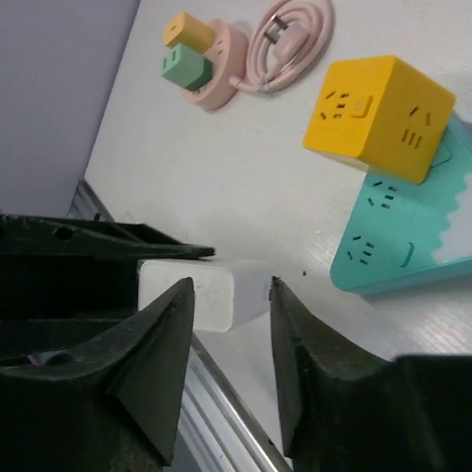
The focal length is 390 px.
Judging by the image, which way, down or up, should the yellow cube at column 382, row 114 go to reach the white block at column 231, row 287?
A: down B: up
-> A: down
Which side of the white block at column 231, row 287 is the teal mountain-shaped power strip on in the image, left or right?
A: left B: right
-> B: right
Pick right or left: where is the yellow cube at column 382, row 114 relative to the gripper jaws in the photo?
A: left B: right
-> B: right
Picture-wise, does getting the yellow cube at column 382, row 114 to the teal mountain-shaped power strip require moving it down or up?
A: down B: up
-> A: down
